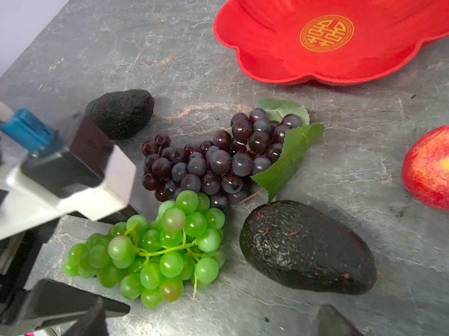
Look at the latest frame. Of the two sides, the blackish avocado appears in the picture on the right.
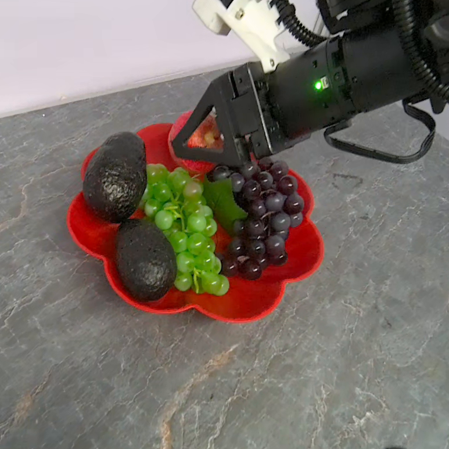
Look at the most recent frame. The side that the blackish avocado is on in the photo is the left.
